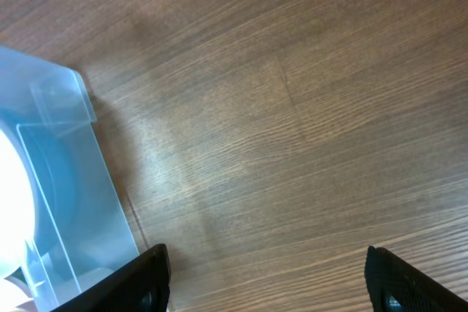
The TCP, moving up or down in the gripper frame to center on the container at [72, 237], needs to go 4.0 in down.
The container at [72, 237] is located 9.6 in from the end effector's fingertips.
